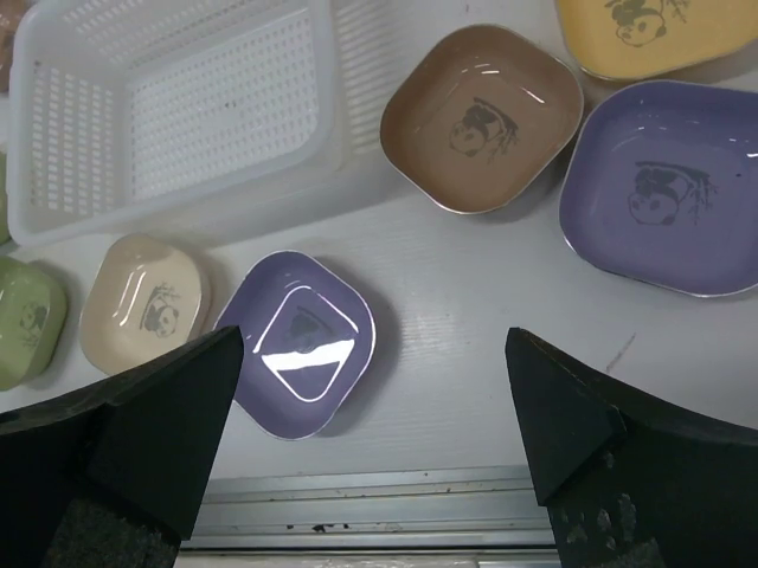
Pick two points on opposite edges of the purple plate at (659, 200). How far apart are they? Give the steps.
Actual size ≈ 14.6 cm
Opposite edges: (659, 81), (659, 284)
Size in the image = 284 − 81 = 203 px
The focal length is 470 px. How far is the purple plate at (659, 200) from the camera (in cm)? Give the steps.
Depth = focal length × actual size ÷ size in the image = 470 × 14.6 ÷ 203 = 33.8 cm
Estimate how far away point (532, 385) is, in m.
0.124
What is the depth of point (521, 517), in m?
0.350
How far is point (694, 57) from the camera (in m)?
0.349
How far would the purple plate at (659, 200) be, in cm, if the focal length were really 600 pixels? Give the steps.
Depth = focal length × actual size ÷ size in the image = 600 × 14.6 ÷ 203 = 43.2 cm
